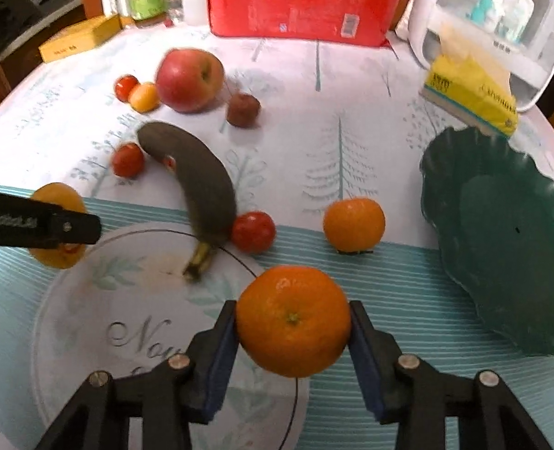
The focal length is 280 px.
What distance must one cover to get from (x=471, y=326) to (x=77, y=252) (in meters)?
0.276

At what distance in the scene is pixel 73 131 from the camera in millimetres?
255

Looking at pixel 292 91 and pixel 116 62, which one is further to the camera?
pixel 116 62

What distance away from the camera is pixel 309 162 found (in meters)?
0.232

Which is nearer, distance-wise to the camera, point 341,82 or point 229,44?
point 341,82

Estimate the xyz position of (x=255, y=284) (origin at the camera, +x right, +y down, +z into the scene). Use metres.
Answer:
(-0.008, 0.023, 0.107)

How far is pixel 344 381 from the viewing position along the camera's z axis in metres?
0.146

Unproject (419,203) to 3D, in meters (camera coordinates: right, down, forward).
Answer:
(0.119, -0.019, 0.216)

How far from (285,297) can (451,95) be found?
1.112ft

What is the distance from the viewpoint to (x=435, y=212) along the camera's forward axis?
0.185m

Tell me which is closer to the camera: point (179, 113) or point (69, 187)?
point (69, 187)

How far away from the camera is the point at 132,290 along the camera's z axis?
16.9 cm

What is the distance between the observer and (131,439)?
11.8cm

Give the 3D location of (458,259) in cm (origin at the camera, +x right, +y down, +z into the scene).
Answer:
(12.8, 2.3, 16.8)

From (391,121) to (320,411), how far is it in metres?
0.277

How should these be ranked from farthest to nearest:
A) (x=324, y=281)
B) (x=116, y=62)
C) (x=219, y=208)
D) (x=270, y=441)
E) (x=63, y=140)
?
(x=116, y=62) > (x=63, y=140) > (x=219, y=208) > (x=270, y=441) > (x=324, y=281)

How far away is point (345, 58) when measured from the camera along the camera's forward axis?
34.7 centimetres

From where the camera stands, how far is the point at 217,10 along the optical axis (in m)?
0.326

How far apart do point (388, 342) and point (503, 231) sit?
0.209 meters

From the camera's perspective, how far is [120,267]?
6.97 inches

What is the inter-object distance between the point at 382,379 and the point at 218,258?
0.139m

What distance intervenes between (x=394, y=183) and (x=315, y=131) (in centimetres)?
8.8

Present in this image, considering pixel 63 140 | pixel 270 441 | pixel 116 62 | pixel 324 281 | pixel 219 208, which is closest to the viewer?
pixel 324 281
